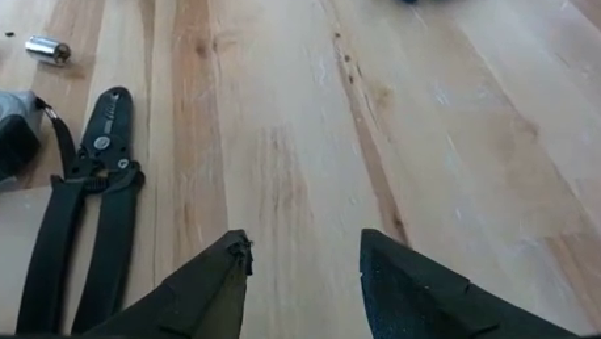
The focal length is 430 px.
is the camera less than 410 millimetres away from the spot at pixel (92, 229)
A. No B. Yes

B. Yes

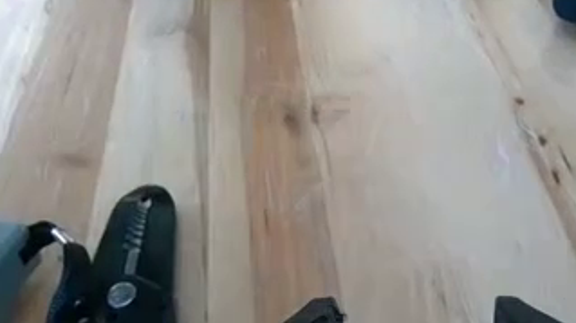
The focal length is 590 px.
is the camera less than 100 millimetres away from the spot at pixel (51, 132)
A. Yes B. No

B. No

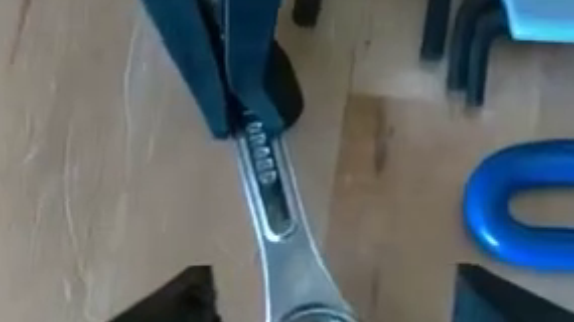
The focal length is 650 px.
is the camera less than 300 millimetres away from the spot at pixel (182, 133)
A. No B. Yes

B. Yes

